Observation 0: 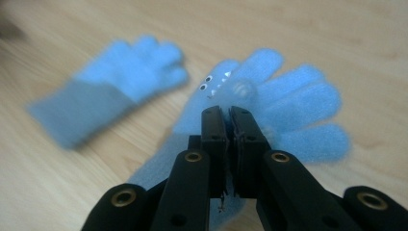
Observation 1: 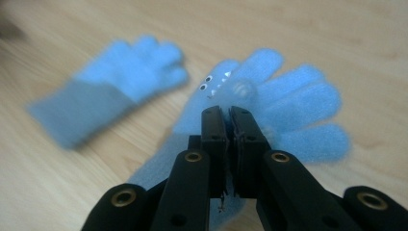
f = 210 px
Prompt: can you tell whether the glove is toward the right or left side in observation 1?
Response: left

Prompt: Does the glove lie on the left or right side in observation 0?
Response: left

